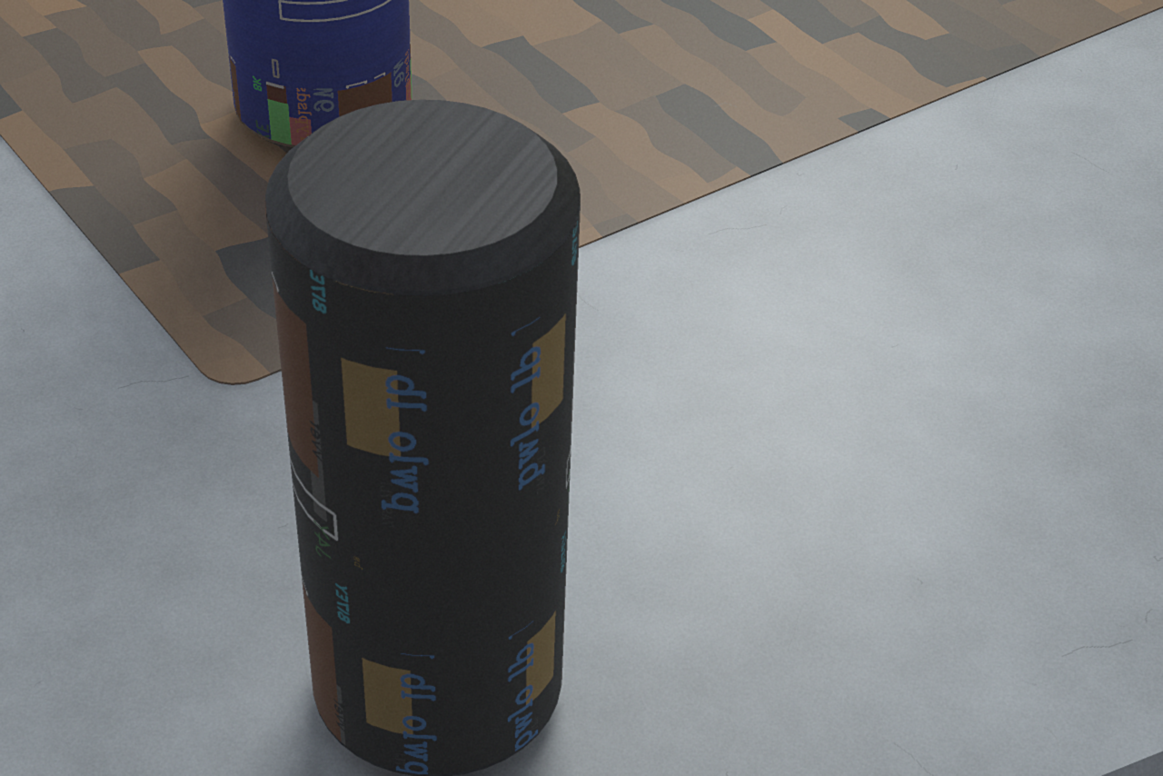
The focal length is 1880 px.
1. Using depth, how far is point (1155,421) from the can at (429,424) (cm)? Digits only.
23.3
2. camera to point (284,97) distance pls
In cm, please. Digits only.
53.4
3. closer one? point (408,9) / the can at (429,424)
can at (429,424)
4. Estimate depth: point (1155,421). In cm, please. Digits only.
47.5
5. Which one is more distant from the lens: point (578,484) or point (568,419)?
point (578,484)
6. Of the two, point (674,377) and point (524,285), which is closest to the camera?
point (524,285)
